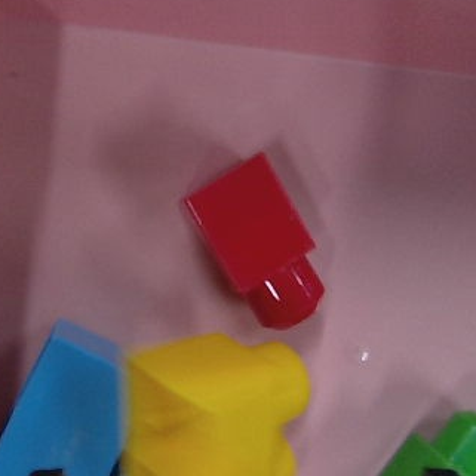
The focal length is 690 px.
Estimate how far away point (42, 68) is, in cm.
25.3
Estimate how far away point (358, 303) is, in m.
0.273
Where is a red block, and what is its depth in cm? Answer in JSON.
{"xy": [249, 224], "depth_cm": 23.4}
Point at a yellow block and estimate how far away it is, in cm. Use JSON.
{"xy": [211, 401], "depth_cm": 18.3}
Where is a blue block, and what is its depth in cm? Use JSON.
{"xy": [65, 423], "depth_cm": 23.1}
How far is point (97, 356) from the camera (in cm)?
23.1
